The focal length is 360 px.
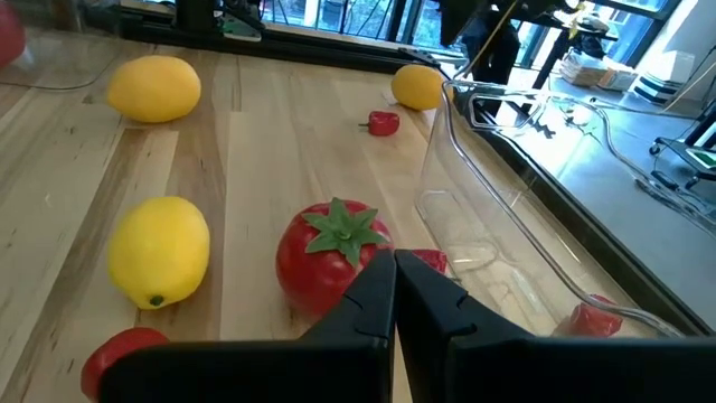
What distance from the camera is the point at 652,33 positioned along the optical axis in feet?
13.60

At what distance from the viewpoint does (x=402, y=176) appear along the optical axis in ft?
1.21

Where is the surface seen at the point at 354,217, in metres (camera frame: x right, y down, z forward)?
(-0.007, 0.008, 0.205)

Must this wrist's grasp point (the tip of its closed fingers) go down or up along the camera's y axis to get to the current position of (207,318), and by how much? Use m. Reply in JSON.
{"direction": "down", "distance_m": 0.047}

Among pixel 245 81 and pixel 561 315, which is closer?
pixel 561 315

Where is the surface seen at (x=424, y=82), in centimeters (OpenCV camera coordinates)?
(7.7, -16.0, 48.1)

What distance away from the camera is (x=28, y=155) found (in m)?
0.27

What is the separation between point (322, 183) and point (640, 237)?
1.012ft

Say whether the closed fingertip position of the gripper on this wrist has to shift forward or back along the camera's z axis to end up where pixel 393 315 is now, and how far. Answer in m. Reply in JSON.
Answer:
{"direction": "back", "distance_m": 0.041}

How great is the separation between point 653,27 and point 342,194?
540.9 centimetres

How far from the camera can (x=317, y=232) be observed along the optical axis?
19.6cm

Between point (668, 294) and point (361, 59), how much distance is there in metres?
0.48

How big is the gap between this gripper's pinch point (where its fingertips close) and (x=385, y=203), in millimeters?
220

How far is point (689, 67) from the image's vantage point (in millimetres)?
4061

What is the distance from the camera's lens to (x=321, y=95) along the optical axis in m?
0.47

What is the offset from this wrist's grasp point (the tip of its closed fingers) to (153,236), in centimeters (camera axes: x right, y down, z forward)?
(-12.1, -0.1, 7.9)

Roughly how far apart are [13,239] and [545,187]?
0.44 m

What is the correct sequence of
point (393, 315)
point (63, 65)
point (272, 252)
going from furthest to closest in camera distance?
point (63, 65) > point (272, 252) > point (393, 315)

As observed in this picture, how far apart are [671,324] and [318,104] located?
0.40m

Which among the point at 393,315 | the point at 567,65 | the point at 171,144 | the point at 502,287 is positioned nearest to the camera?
the point at 393,315

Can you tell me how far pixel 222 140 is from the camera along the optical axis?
34.5 centimetres

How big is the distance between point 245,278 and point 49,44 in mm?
405

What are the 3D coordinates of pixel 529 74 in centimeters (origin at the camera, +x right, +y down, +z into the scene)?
(160.4, -126.2, 355.0)

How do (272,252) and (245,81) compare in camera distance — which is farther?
(245,81)

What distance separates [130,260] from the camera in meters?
0.18

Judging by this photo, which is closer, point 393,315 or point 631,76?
point 393,315

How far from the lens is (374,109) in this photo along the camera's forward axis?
1.574 ft
